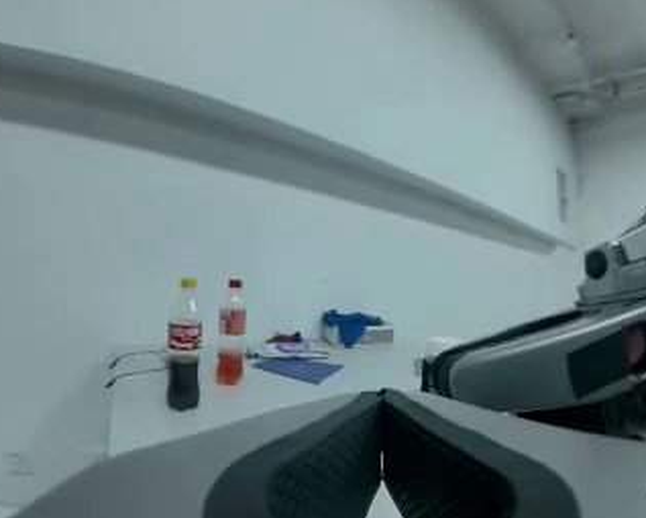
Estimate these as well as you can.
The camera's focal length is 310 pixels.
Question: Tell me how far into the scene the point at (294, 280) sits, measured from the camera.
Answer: 1.17 meters

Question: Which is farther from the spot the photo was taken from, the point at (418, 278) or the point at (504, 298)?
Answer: The point at (504, 298)

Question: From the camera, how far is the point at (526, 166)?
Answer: 1.99 meters

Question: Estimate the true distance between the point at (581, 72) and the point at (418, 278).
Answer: 2.62 meters

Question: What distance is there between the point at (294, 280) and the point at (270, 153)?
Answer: 0.48 meters

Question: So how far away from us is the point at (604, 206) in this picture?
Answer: 2.60 meters

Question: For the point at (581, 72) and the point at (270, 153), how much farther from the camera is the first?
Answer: 0.83 meters

